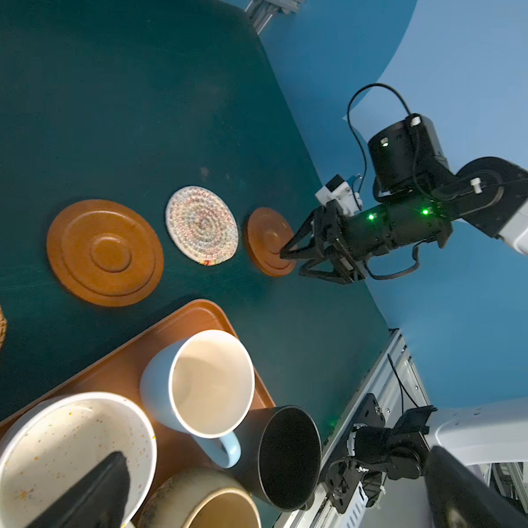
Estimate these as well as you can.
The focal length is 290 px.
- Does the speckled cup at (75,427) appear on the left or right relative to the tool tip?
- Left.
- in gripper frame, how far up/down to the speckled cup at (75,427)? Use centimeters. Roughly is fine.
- Down: 13 cm.
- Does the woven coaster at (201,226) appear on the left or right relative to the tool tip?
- Left.
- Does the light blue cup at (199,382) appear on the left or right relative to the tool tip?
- Left.
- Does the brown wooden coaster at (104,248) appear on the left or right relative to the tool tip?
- Left.
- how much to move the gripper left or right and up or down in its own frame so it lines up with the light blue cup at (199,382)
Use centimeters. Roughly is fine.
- Left: 8 cm / down: 14 cm.
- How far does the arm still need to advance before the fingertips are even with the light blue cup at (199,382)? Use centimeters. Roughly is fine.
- 18 cm.
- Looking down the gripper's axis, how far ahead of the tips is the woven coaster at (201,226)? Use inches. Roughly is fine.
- 13 in.
